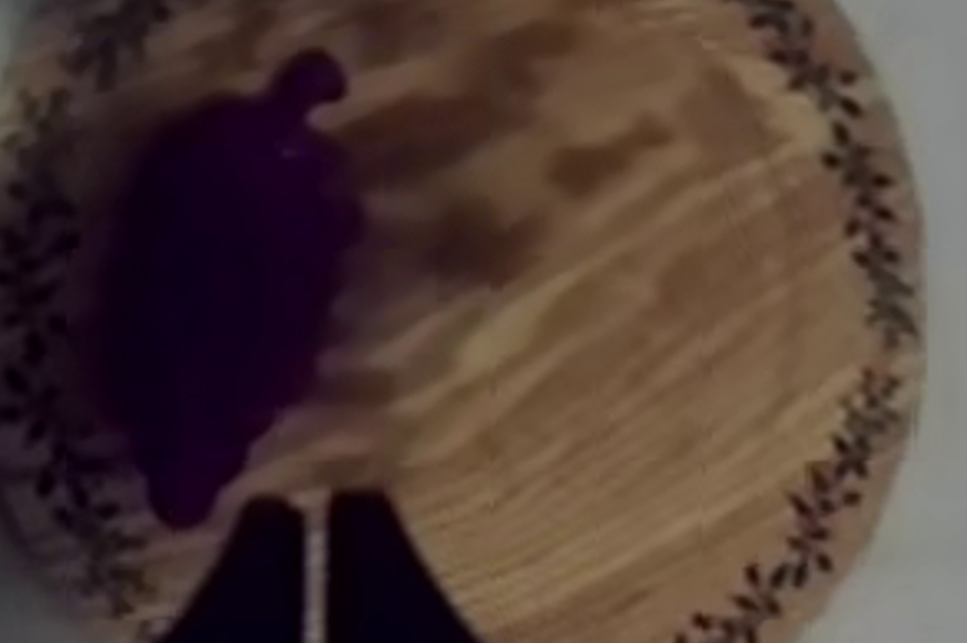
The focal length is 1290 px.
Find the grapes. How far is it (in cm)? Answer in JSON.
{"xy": [223, 303], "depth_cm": 31.8}
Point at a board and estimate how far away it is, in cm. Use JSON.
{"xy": [627, 293], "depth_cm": 38.8}
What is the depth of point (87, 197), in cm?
35.2
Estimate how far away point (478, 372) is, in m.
0.378
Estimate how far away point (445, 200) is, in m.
0.378
